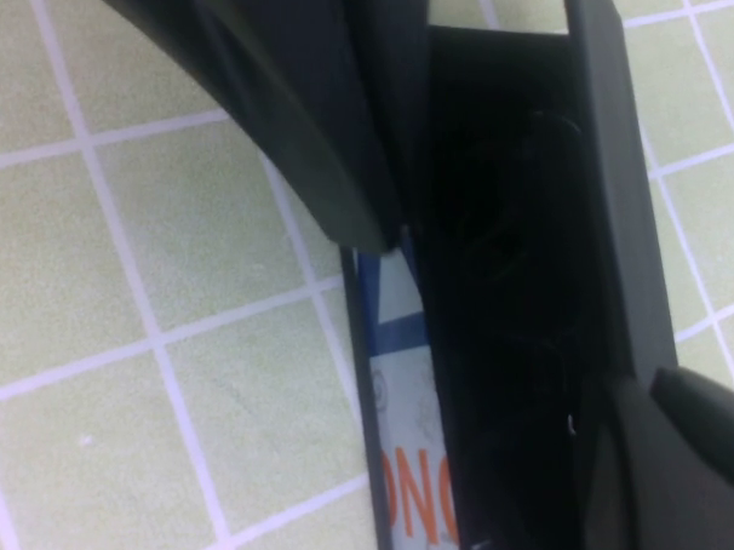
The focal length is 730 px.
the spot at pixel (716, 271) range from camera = 24 centimeters
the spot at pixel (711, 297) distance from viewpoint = 24 centimeters
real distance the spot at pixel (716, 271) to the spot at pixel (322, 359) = 14 centimeters
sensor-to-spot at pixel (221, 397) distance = 18 centimeters
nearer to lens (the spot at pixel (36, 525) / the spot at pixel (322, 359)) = the spot at pixel (36, 525)
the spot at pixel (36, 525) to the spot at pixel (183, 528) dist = 3 centimeters
